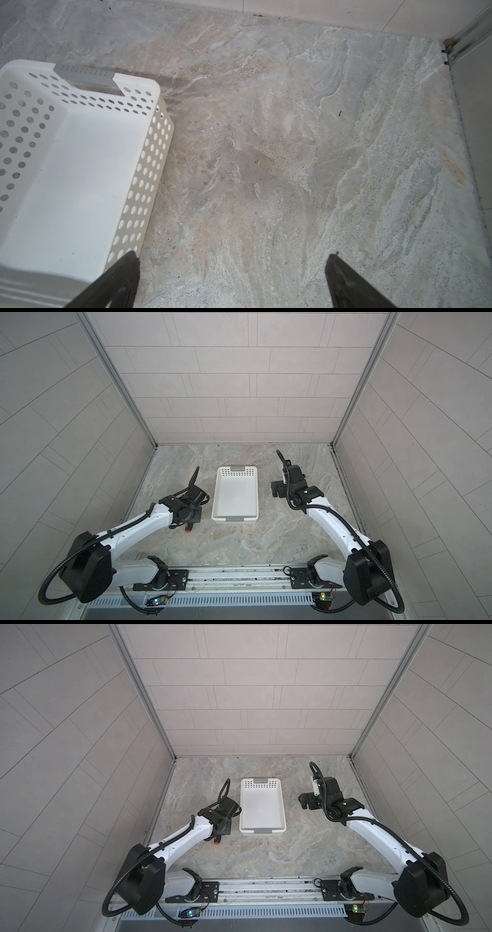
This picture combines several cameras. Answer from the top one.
Horizontal alignment with the white bin located at (x=79, y=173) requires moving which way, left or right?
Answer: Left.
How far forward along the approach axis does the white bin located at (x=79, y=173) sit relative to the gripper's fingertips? In cm, please.
Answer: 16.8 cm.
